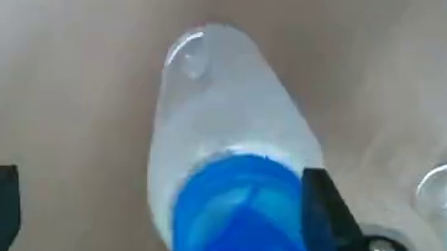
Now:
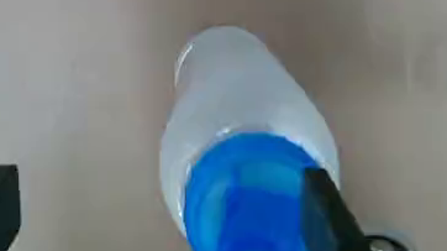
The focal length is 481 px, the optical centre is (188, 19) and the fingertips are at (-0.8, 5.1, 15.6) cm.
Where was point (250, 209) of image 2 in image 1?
[239, 230]
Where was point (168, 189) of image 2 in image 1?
[157, 194]
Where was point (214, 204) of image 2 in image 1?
[206, 219]
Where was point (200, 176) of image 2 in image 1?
[196, 188]
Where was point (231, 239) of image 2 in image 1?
out of view
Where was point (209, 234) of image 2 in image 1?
[199, 243]
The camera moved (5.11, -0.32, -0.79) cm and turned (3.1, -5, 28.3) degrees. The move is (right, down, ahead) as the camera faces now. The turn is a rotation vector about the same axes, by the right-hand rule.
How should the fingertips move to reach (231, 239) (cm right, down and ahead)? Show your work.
Same point in image 1: out of view, so can't triangulate
Depth ≈ 16.1 cm
Right of the camera = (x − centre x) × depth ÷ focal length = (231 − 188) × 16.1 ÷ 481 = 1.4 cm
Down from the camera = (y − centre y) × depth ÷ focal length = (239 − 19) × 16.1 ÷ 481 = 7.4 cm
From the fingertips = (right, down, depth) − fingertips = (1.4, 7.4, 16.1) − (-0.8, 5.1, 15.6) = (2.2, 2.3, 0.5) cm
Would closing now pinch that exact spot? no
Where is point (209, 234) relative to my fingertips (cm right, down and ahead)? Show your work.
Same point in image 1: (199, 243)
Lens distortion: small
Without the rotation = (199, 243) rotated by (-3.1, 5, -28.3) degrees = (357, 234)
Shift in x = 357 − 209 = 148 px
Pixels from centre = 357 − 188 = 169 px
Depth = (focal length × move right − pixels from centre × move ahead) ÷ shift = (481 × 5.11 − 169 × (-0.79)) ÷ 148 = (2457.91 − (-133.51)) ÷ 148 = 2591.42 ÷ 148 = 17.5 cm
Right of the camera = (x − centre x) × depth ÷ focal length = (209 − 188) × 17.5 ÷ 481 = 0.8 cm
Down from the camera = (y − centre y) × depth ÷ focal length = (234 − 19) × 17.5 ÷ 481 = 7.8 cm
From the fingertips = (right, down, depth) − fingertips = (0.8, 7.8, 17.5) − (-0.8, 5.1, 15.6) = (1.6, 2.7, 1.9) cm
Would closing now pinch that exact spot? no
